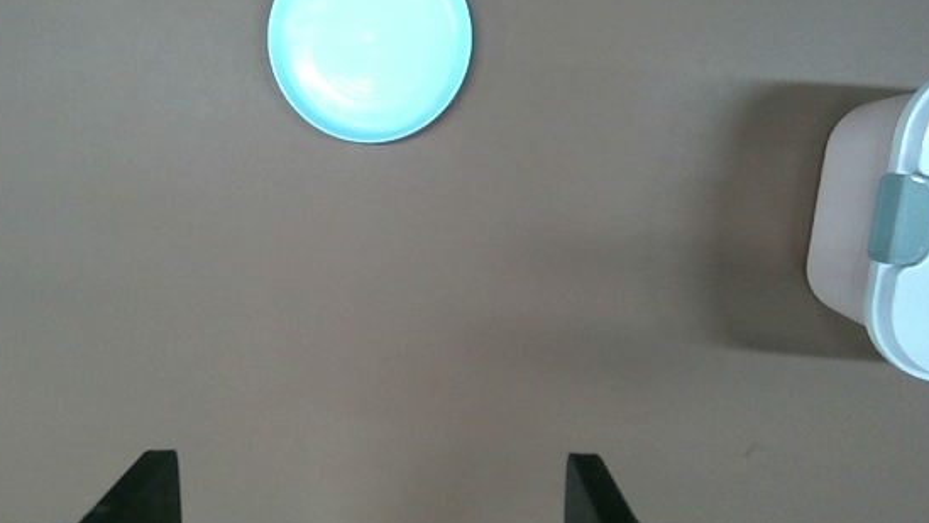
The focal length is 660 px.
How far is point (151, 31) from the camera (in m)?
0.617
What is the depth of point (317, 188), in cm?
63.3
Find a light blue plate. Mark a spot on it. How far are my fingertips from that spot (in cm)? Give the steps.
Where the fingertips would meet: pixel (372, 490), depth ≈ 16.4 cm
Light blue plate: pixel (368, 19), depth ≈ 60.3 cm
Ahead = object depth − fingertip depth = 60.3 − 16.4 = 43.9 cm
Right of the fingertips ≈ -3.1 cm
Down from the fingertips ≈ -26.7 cm
Distance = √(ahead² + right² + down²) = √(43.9² + (-3.1)² + (-26.7)²) = 51.5 cm
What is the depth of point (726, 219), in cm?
62.4
